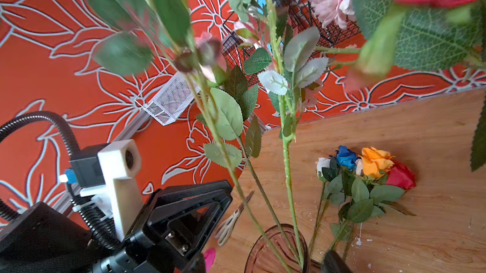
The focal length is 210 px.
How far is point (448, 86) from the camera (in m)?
0.510
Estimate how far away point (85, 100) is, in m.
0.660
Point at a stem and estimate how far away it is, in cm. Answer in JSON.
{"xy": [284, 231], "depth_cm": 28.5}
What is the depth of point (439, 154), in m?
0.425
